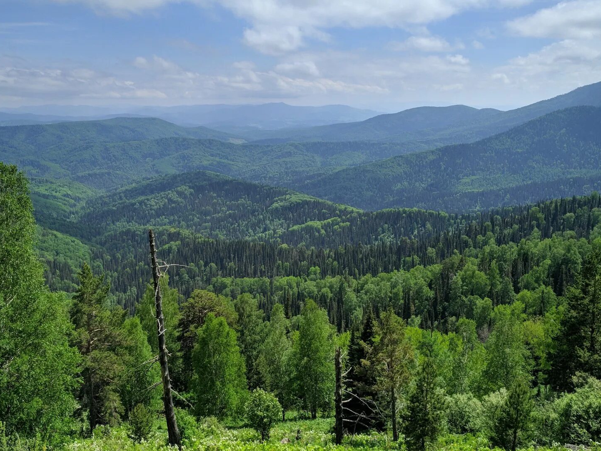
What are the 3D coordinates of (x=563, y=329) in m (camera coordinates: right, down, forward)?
(27.96, 11.13, 48.95)

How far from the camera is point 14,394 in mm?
17786

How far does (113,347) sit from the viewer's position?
39729mm

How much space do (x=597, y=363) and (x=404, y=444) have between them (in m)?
23.2

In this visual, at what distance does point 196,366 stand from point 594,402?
34465 millimetres

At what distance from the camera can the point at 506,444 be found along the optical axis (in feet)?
104

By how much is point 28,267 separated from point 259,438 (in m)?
21.8

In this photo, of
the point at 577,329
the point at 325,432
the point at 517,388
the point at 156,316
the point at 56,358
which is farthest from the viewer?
the point at 577,329

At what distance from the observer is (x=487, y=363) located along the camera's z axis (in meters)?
54.0

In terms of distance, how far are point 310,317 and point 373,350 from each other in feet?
45.1

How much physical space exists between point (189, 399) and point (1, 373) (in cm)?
4189

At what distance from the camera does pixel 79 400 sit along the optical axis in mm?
37090

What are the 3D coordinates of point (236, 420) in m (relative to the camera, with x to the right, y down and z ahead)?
(-7.48, 22.49, 49.61)

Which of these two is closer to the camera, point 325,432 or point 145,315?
point 325,432

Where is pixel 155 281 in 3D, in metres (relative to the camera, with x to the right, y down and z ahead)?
(-5.48, 2.12, 15.93)

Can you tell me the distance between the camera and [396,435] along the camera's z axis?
3467 cm

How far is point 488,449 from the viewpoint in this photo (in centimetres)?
2427

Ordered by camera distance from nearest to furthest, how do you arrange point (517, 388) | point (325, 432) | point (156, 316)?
point (156, 316), point (517, 388), point (325, 432)

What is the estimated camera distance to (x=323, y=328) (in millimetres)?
51039

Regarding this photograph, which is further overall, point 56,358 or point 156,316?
point 56,358

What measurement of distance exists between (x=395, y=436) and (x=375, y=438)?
277 cm

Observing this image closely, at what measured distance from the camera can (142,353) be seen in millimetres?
43637

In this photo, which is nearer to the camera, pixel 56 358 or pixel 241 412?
pixel 56 358
